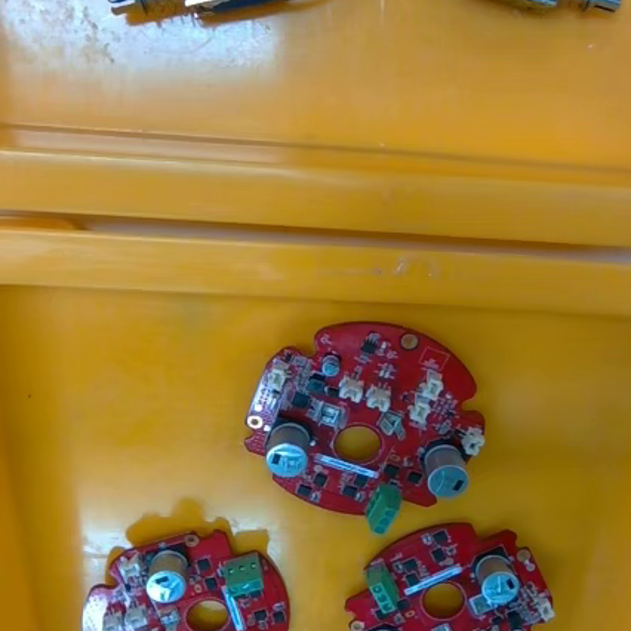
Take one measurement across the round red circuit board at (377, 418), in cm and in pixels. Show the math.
Actual size ≈ 9.3 cm
Edge pixels: (248, 418), (482, 418)
Size in the image = 482 - 248 = 234 px
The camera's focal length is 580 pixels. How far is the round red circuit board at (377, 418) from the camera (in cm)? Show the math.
Distance = focal length · actual size / size in the image = 580 · 9.3 / 234 = 23.1 cm
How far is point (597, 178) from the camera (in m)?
0.209
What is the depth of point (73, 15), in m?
0.184
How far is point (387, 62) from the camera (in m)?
0.194
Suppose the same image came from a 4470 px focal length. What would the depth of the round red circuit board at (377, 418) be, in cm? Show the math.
Distance = focal length · actual size / size in the image = 4470 · 9.3 / 234 = 177.7 cm
